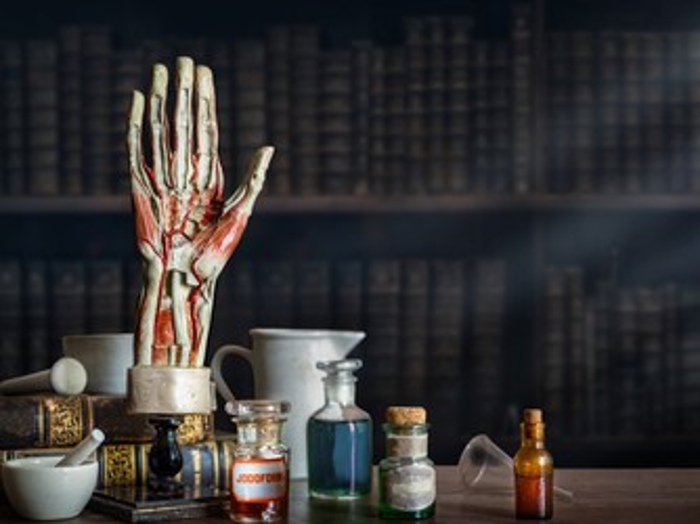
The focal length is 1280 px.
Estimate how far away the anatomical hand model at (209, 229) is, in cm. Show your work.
Edge pixels: (192, 58), (192, 366)
Real span ≈ 28.3 cm
Span in the image = 366 − 58 = 308 px
Depth = focal length × real span ÷ span in the image = 1280 × 28.3 ÷ 308 = 117.6 cm
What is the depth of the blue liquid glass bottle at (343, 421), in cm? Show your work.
Edge pixels: (339, 360), (339, 500)
Real span ≈ 13.7 cm
Span in the image = 500 − 360 = 140 px
Depth = focal length × real span ÷ span in the image = 1280 × 13.7 ÷ 140 = 125.3 cm
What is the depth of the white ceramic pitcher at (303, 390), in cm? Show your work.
Edge pixels: (214, 353), (350, 352)
Real span ≈ 14.6 cm
Span in the image = √((350 − 214)² + (353 − 352)²) = 136 px
Depth = focal length × real span ÷ span in the image = 1280 × 14.6 ÷ 136 = 137.4 cm
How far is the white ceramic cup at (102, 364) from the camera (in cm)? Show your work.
Edge pixels: (62, 352), (133, 352)
Real span ≈ 7.6 cm
Span in the image = 133 − 62 = 71 px
Depth = focal length × real span ÷ span in the image = 1280 × 7.6 ÷ 71 = 137.0 cm
